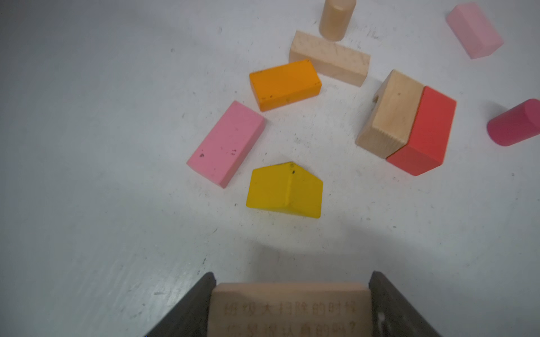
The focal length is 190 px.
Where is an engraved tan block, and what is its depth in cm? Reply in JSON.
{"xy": [252, 309], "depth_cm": 7.6}
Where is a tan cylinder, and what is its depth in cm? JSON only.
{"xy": [334, 27], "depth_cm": 18.5}
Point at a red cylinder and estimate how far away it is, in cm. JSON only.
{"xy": [507, 130], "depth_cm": 17.1}
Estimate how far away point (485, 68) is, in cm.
20.9
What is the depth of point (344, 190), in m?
0.151
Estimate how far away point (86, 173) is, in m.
0.135
